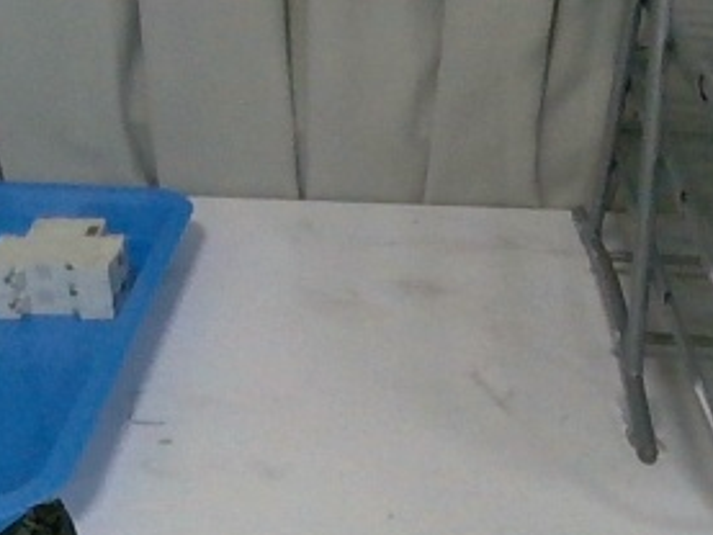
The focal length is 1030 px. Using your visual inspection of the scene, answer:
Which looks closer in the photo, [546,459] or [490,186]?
[546,459]

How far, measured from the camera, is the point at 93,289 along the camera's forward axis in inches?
24.06

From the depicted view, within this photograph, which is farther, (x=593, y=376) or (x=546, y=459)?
(x=593, y=376)

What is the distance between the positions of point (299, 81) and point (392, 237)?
0.13 m

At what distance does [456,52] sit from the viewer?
680mm

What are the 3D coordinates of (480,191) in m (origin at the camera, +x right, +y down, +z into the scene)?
(0.090, -0.055, 0.748)

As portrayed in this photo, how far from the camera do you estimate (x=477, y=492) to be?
488 millimetres

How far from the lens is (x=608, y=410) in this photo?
546 mm

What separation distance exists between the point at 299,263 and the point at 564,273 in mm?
176

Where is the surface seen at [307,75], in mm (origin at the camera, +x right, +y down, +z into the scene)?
(-33, -131, 711)

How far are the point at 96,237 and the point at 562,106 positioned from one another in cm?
32.1

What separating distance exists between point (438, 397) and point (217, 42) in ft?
0.96

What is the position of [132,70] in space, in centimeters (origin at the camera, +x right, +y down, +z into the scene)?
(-15.4, -13.5, 71.7)

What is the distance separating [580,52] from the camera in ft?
2.23

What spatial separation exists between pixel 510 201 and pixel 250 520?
0.36 m

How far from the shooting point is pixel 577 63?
684 mm

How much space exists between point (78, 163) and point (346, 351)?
0.907 ft

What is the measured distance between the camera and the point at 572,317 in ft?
2.07

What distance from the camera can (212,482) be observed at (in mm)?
493

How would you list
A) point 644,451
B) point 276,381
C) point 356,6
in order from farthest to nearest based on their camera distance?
point 356,6
point 276,381
point 644,451

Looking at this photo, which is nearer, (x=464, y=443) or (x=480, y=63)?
(x=464, y=443)

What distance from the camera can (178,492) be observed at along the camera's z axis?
487mm

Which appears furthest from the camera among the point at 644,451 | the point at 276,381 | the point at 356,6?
the point at 356,6
